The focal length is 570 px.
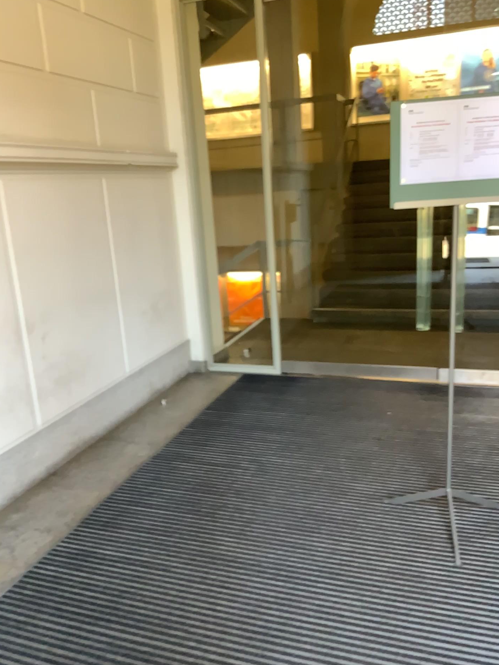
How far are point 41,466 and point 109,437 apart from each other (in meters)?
0.58

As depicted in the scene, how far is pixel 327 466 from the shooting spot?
3.15m

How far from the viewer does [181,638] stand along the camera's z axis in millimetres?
1997

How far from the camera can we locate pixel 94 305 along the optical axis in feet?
12.0

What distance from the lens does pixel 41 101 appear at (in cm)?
310

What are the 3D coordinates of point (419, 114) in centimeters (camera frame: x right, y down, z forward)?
(65, -83, 215)

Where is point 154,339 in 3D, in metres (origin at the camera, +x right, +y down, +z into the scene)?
(-0.74, 0.05, 4.45)

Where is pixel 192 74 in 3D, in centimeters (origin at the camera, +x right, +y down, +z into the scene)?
(-45, -203, 446)

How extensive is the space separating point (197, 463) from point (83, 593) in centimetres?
111

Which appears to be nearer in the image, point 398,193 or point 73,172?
point 398,193

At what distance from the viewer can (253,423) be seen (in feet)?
12.4

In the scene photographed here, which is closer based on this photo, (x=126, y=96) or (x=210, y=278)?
(x=126, y=96)

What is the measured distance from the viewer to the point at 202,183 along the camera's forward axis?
468 centimetres

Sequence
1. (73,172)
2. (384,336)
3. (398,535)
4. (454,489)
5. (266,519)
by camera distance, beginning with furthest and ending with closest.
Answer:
1. (384,336)
2. (73,172)
3. (454,489)
4. (266,519)
5. (398,535)

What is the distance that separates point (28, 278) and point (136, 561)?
156cm

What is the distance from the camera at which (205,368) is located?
16.2ft

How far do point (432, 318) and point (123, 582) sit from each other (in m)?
2.97

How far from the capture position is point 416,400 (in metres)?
4.00

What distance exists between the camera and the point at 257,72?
168 inches

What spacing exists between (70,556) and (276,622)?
984 mm

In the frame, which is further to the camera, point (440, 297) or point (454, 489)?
point (440, 297)

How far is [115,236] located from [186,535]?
2.12 metres

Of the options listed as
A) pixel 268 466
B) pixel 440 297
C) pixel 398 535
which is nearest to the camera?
pixel 398 535
